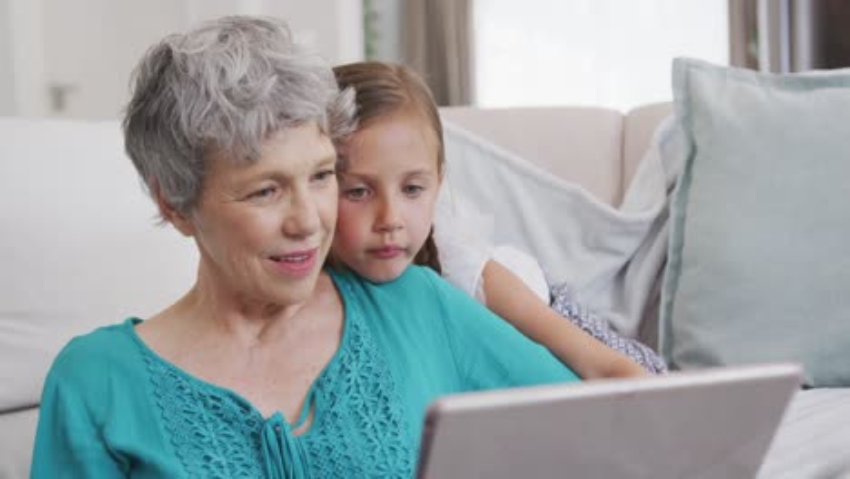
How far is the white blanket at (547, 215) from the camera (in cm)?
237.8
